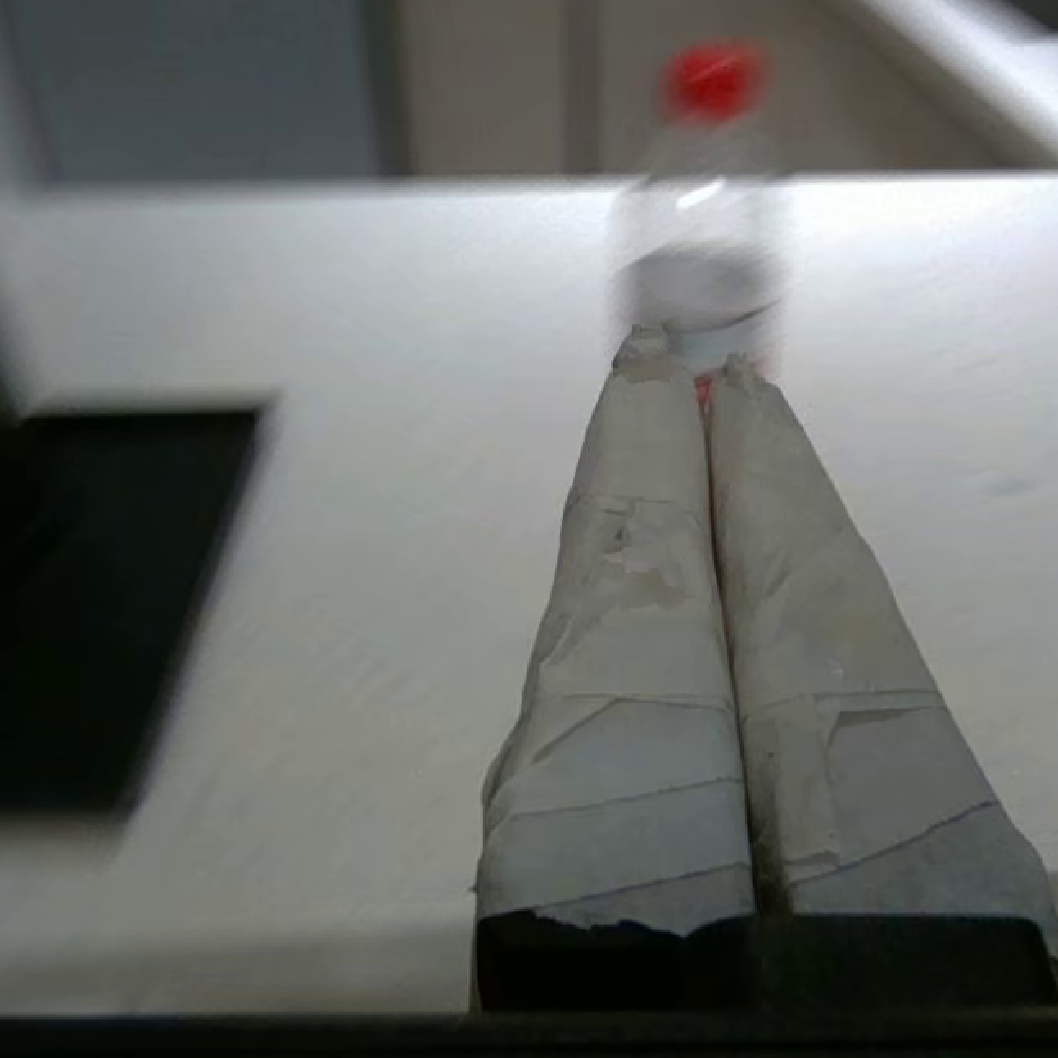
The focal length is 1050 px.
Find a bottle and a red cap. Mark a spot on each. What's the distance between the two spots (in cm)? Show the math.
Bottle: at (695, 212), depth: about 38.9 cm
Red cap: at (709, 77), depth: about 37.6 cm
Difference in the image plane: about 4.6 cm
Depth difference = 38.9 - 37.6 = 1.3 cm
Straight-line distance = sqrt(difference in the image plane^2 + depth difference^2) = sqrt(4.6^2 + 1.3^2) = 4.8 cm
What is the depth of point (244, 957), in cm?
33.5
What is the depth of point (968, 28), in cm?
109.3
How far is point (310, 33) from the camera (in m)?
1.61
